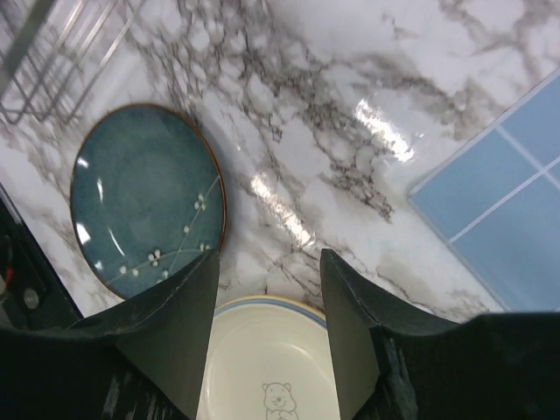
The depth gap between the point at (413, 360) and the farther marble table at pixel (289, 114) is 26.6 cm.
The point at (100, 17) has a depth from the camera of 39.5 cm.
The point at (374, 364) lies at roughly 6.2 cm from the camera.
